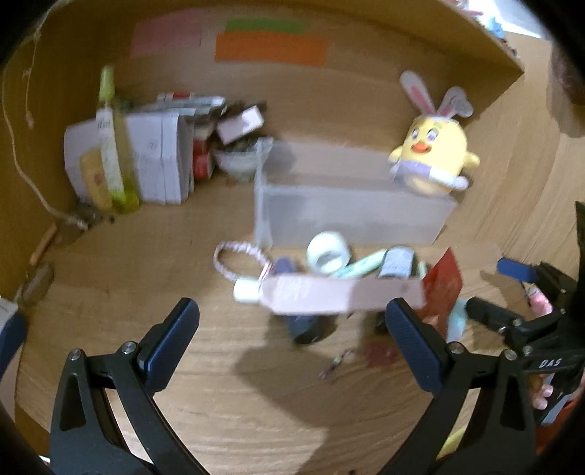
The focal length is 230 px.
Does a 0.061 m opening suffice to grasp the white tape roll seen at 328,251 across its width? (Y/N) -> Y.
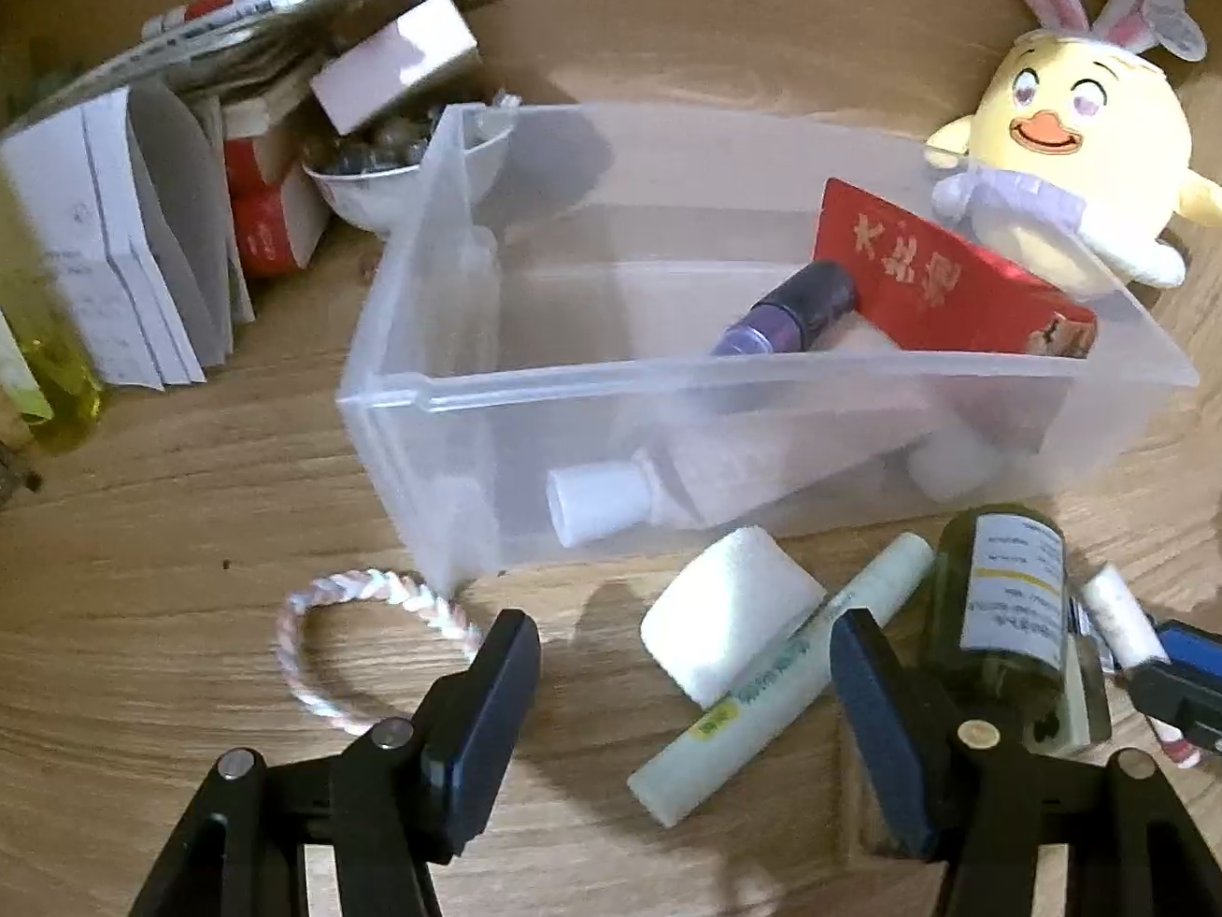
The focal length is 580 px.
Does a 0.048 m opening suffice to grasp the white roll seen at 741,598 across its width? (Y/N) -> Y.
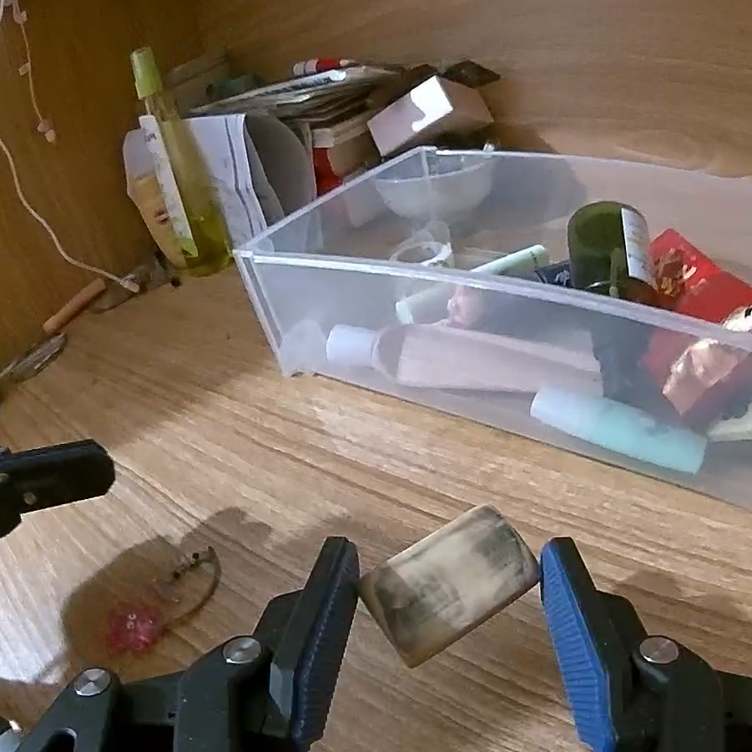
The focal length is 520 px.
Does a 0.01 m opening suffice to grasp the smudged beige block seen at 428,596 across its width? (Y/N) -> N.
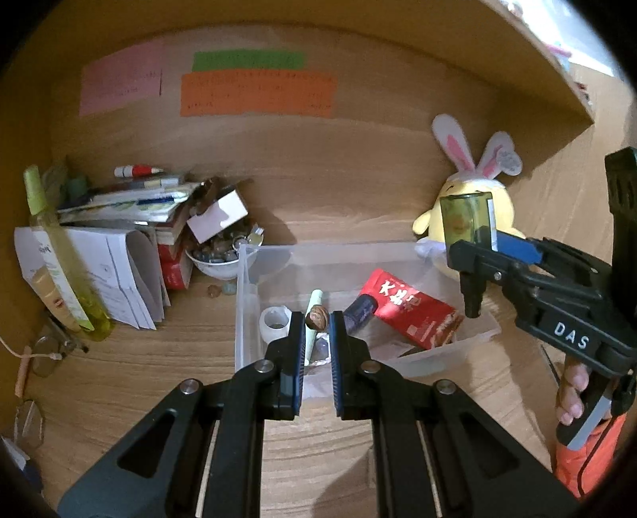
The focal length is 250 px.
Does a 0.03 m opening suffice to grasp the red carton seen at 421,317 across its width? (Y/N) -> N.
